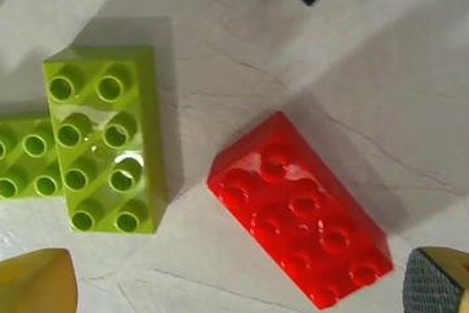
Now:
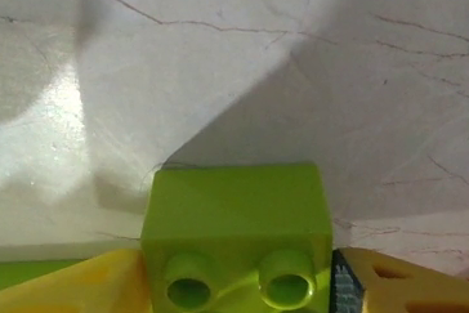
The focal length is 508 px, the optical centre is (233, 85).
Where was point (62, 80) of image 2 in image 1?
out of view
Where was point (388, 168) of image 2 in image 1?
[183, 47]
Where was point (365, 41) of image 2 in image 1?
out of view
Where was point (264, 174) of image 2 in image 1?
[113, 49]
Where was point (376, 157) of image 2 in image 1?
[175, 41]
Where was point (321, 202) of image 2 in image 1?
[132, 55]
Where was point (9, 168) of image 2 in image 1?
out of view
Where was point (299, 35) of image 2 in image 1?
out of view
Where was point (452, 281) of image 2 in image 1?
on the gripper
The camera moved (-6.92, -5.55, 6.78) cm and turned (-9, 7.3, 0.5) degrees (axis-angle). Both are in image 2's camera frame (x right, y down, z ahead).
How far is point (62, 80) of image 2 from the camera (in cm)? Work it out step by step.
In image 1: out of view, so can't triangulate
Estimated depth ≈ 9.0 cm
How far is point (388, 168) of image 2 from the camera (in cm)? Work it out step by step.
In image 1: (183, 47)
Lens distortion: small
Without the rotation = (183, 47) rotated by (9, -7.3, -0.5) degrees = (114, -36)
Disparity in x = 114 − 388 = -274 px
Pixels from centre = 114 − 233 = -119 px
Depth = (focal length × move right − pixels from centre × move ahead) / disparity = (508 × (-6.92) − (-119) × 6.78) / (-274) = (-3515.36 − (-806.82)) / (-274) = -2708.54 / (-274) = 9.9 cm
